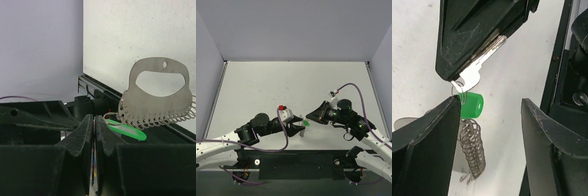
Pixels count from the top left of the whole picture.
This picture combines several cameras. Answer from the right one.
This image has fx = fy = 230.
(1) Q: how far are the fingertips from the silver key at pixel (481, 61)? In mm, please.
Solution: 37 millimeters.
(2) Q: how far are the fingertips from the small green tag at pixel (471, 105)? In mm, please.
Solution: 35 millimeters.
